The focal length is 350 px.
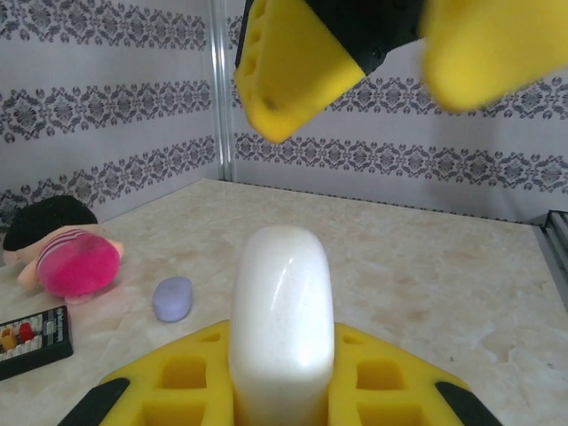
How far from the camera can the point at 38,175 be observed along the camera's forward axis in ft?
1.746

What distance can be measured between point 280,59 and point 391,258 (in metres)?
0.425

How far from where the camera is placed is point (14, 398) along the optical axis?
296mm

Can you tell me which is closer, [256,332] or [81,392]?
[256,332]

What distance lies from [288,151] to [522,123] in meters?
0.478

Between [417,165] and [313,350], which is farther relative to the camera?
[417,165]

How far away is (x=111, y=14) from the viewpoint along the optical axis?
1.961 ft

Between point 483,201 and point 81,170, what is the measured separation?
0.762 metres

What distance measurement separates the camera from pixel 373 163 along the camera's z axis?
77.8 centimetres

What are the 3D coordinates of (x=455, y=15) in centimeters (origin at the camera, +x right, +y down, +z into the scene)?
(3.2, -3.7, 6.3)

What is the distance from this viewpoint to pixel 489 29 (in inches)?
2.42

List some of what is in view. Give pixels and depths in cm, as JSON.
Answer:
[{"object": "plush toy", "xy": [67, 258], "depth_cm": 40.5}]

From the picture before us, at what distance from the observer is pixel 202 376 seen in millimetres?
71

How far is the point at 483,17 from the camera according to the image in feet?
0.198

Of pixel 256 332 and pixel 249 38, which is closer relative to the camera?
pixel 256 332

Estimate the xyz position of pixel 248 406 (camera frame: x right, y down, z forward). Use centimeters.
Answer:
(-0.5, 3.4, 6.1)

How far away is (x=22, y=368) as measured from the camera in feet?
1.049

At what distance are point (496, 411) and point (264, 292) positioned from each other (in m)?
0.308
